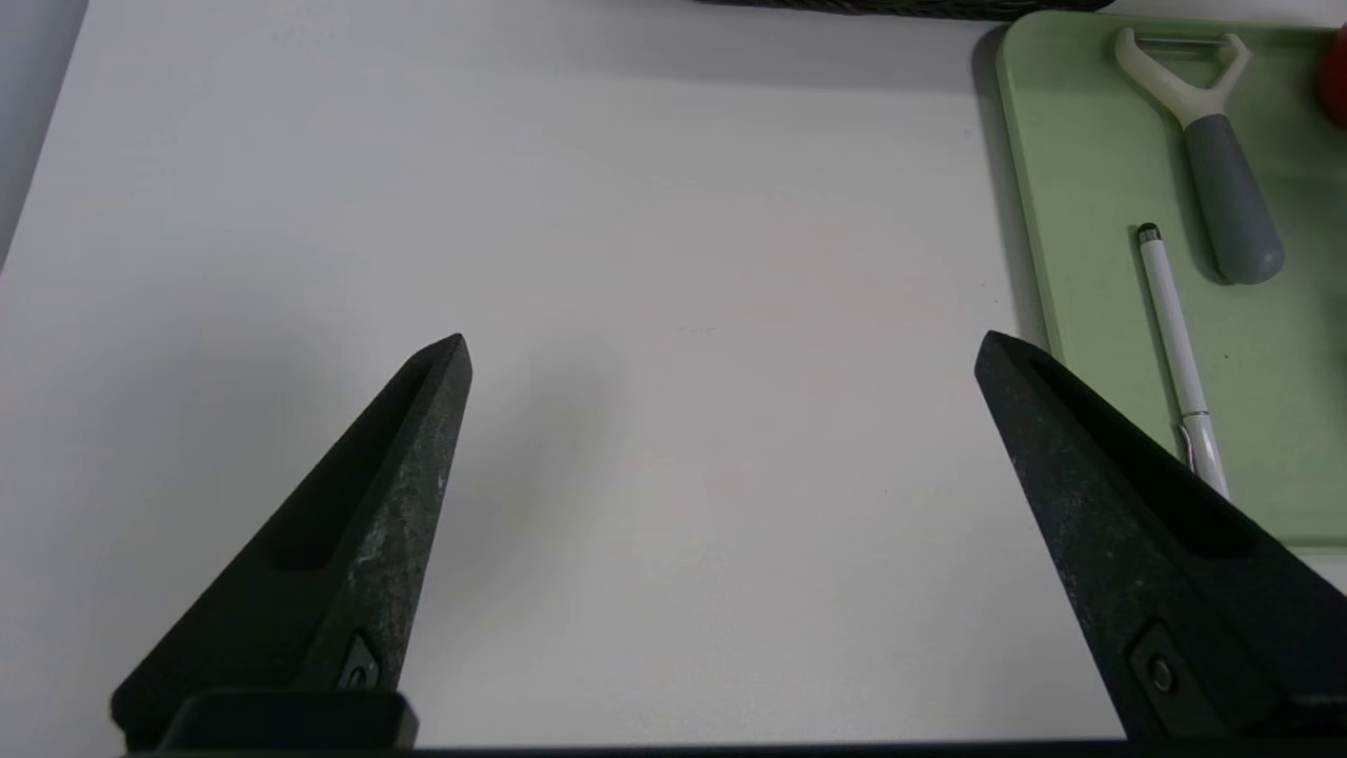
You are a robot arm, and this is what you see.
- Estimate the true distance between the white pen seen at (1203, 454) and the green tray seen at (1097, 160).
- 14.7 centimetres.
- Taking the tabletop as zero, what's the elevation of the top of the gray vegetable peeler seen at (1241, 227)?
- 2.0 centimetres.
